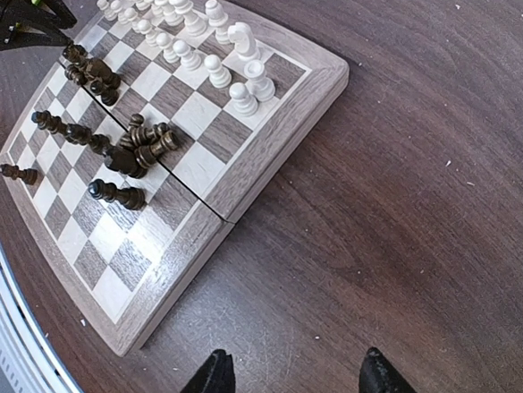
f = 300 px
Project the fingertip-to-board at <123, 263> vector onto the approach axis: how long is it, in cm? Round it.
10
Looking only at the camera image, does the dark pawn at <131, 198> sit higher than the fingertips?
yes
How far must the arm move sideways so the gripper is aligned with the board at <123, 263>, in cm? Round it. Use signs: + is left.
13
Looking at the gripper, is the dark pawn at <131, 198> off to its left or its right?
left
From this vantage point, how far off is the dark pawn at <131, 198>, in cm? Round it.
19
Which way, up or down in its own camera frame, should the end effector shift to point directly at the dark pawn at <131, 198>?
up
